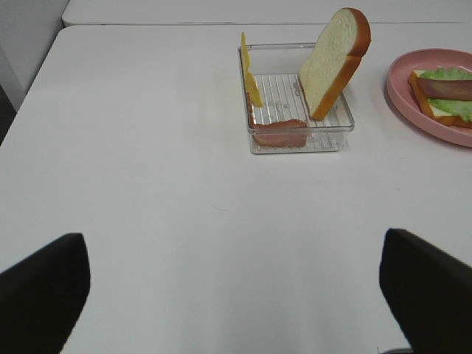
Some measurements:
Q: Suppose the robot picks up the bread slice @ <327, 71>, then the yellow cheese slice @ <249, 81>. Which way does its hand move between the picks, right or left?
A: left
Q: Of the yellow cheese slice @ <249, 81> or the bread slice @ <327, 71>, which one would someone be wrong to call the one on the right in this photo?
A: the yellow cheese slice
